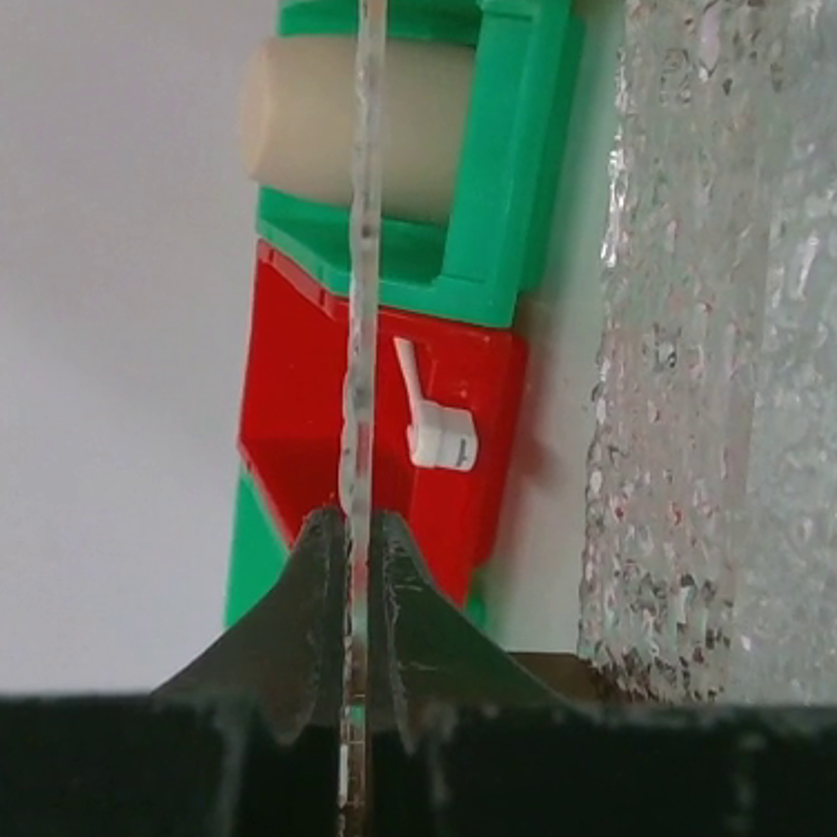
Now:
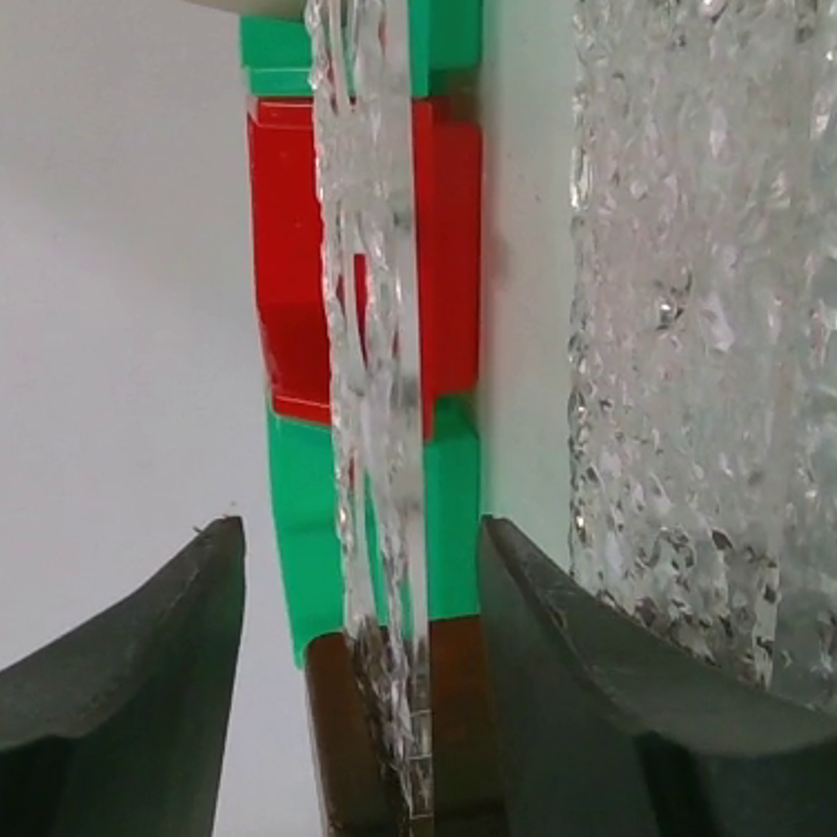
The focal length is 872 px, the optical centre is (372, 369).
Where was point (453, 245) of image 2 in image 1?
[499, 445]
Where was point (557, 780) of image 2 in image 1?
on the gripper
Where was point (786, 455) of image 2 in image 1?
out of view
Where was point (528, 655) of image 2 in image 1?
on the gripper
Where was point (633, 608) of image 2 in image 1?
on the gripper
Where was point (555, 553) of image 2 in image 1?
on the gripper
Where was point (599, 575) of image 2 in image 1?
on the gripper
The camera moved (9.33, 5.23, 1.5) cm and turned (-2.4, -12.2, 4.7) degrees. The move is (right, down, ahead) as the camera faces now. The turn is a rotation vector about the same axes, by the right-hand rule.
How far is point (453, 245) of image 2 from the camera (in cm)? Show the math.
Same point in image 1: (499, 445)
Lens distortion: small
Corrected for the turn = (499, 445) rotated by (2.4, 12.2, -4.7) degrees = (702, 392)
Shift in x = 702 - 453 = 249 px
Pixels from centre = 702 - 372 = 330 px
Depth = (focal length * move right - pixels from centre * move ahead) / shift = (872 * 9.33 - 330 * 1.5) / 249 = (8135.76 - 495) / 249 = 7640.76 / 249 = 30.7 cm
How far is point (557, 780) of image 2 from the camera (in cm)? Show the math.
Same point in image 1: it moves with the camera, so can't triangulate
Estimated depth: about 9.4 cm
